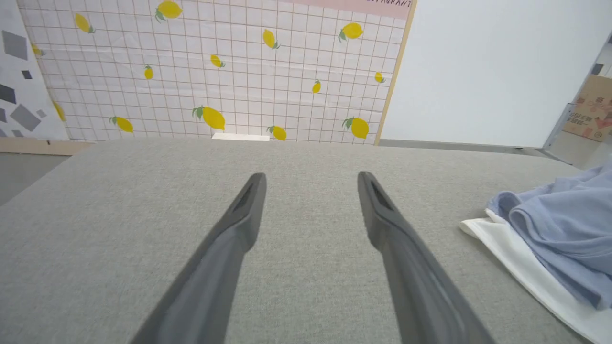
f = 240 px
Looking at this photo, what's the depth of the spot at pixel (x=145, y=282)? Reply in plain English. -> Close to 18.9 centimeters.
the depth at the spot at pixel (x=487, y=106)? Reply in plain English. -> The depth is 115.3 centimeters.
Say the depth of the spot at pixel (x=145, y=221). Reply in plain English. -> Its depth is about 24.1 centimeters.
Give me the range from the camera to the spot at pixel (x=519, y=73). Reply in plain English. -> Depth: 108.2 centimeters.
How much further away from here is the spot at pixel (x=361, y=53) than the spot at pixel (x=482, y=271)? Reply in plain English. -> 60.3 centimeters farther.
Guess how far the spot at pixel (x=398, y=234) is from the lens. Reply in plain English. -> Close to 7.4 centimeters.
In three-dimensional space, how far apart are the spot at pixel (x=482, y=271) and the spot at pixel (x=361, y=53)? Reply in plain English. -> Estimated: 78.4 centimeters.
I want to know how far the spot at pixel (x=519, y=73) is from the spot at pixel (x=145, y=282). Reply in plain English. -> Close to 155.8 centimeters.
